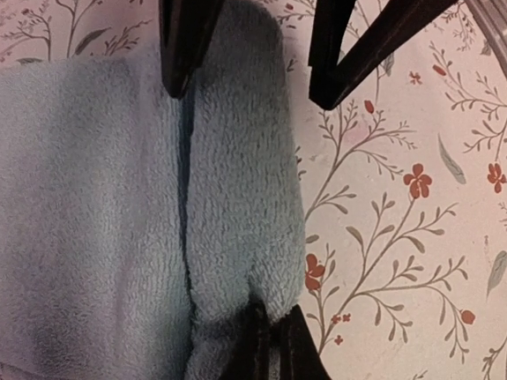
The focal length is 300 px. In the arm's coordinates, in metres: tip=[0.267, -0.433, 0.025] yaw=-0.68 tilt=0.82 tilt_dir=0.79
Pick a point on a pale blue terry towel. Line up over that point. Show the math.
Pale blue terry towel: at (111, 291)
Spot straight below the gripper: (269, 309)
Gap right in the image ≈ -0.063 m
Gap up in the image ≈ 0.005 m
Image right, in the arm's axes = (cos(yaw), sin(yaw)) = (cos(-0.68), sin(-0.68)) = (0.778, -0.629)
Image up, in the arm's axes = (-sin(yaw), cos(yaw)) = (0.629, 0.778)
Move = gap right × image right + gap up × image up = -0.063 × (0.778, -0.629) + 0.005 × (0.629, 0.778) = (-0.046, 0.044) m
New position = tip + move = (0.267, -0.433) + (-0.046, 0.044) = (0.221, -0.389) m
Length of the move = √((-0.046)² + 0.044²) = 0.064 m
Lined up already (within 0.02 m)? 0.064 ≥ 0.02, so no
